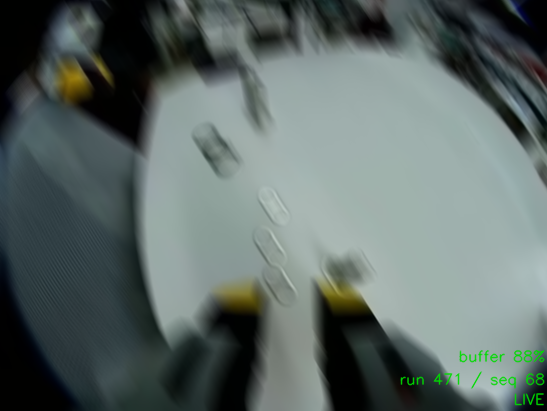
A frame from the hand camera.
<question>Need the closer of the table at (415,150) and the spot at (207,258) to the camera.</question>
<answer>spot at (207,258)</answer>
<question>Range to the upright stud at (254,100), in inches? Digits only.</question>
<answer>7.9</answer>
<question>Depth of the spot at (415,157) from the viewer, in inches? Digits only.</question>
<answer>7.5</answer>
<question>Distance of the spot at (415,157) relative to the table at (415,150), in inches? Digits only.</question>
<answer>0.6</answer>
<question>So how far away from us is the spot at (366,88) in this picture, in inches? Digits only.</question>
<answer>10.7</answer>
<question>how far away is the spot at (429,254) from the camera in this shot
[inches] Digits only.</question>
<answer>5.3</answer>
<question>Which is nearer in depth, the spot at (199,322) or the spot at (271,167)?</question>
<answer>spot at (199,322)</answer>
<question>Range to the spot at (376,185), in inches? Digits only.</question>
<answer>7.0</answer>
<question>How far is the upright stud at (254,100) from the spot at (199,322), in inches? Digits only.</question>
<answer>9.5</answer>
